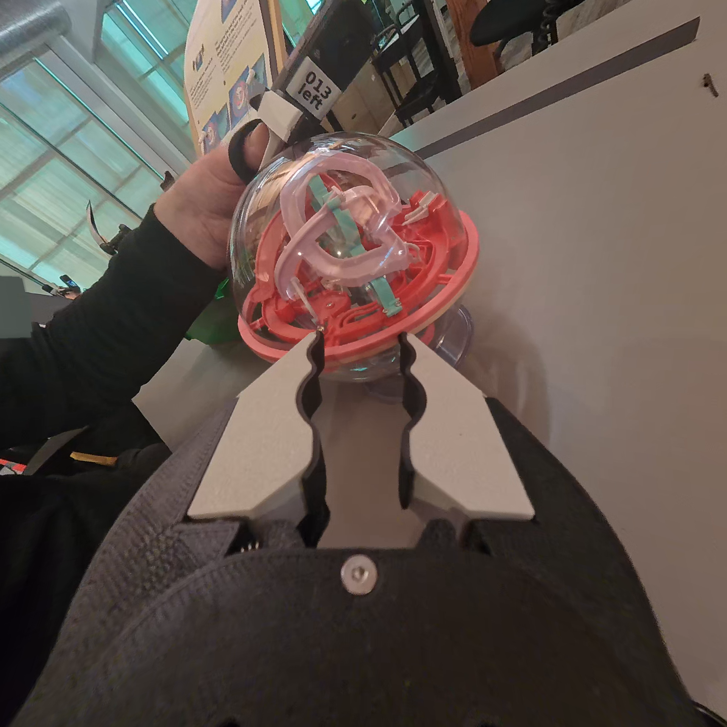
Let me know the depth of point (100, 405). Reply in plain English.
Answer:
Approximately 0.353 m.
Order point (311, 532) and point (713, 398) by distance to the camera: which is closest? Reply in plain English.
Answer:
Point (713, 398) is closer to the camera.
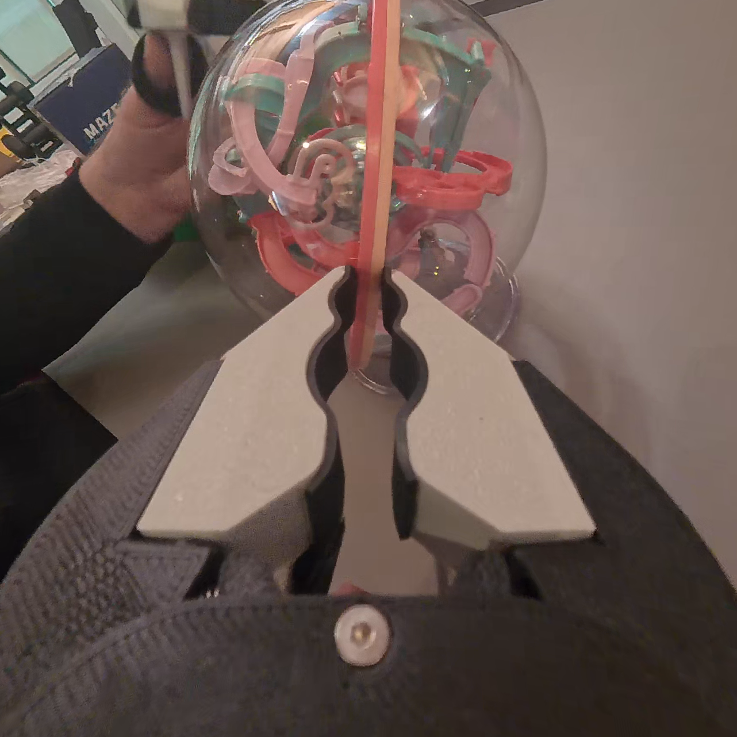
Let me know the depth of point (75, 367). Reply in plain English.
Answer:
Approximately 0.465 m.
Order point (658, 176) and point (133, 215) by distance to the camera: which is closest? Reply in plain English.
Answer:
Point (658, 176) is closer to the camera.
